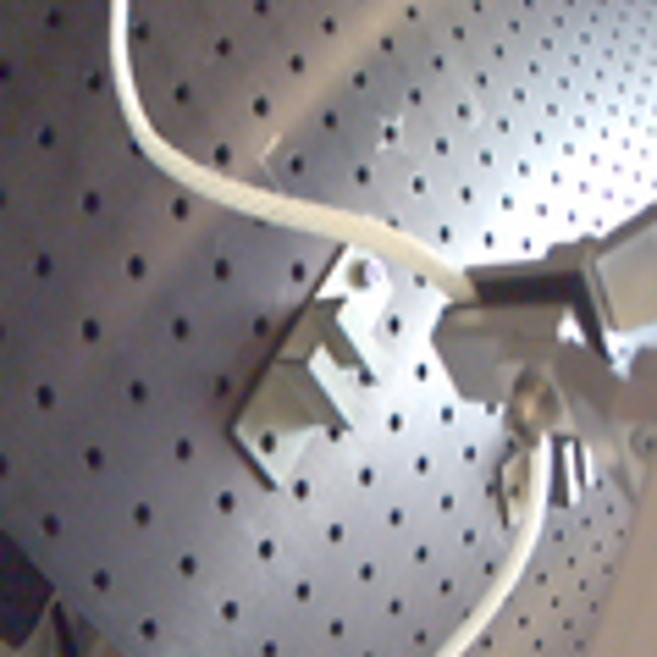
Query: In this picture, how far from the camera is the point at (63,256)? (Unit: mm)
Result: Estimated at 190 mm.
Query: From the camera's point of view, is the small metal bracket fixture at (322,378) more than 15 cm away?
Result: Yes.
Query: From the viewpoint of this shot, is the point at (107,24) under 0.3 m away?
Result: Yes.
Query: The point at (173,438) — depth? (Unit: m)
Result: About 0.213 m.
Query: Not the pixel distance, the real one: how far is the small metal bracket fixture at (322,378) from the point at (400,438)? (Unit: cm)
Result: Roughly 7.3 cm in a straight line.
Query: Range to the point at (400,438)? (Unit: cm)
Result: The point at (400,438) sits about 27.4 cm away.
